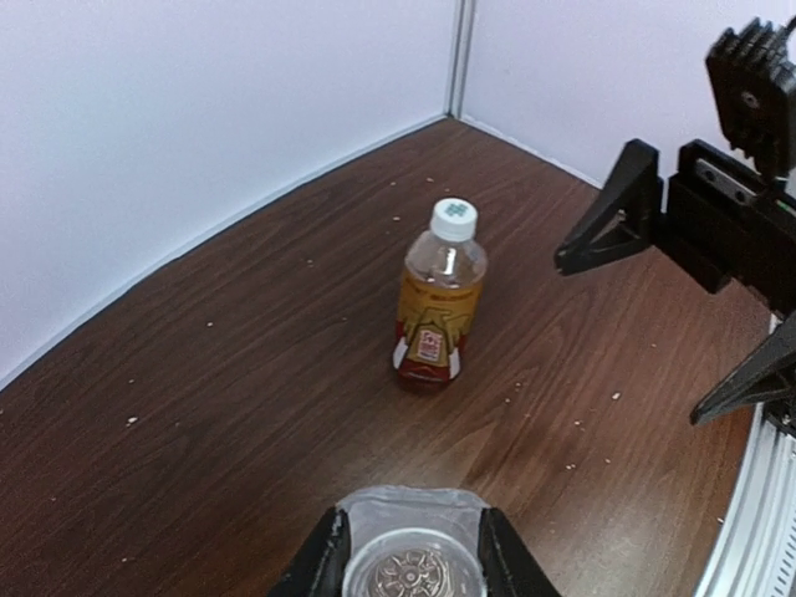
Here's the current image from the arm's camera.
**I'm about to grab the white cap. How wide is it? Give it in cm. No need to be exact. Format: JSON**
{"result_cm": 3}

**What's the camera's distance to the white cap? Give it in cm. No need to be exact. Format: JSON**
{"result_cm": 28}

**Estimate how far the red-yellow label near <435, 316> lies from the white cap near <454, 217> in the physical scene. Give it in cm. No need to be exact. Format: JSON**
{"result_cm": 8}

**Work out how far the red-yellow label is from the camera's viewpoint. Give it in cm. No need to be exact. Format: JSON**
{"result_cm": 33}

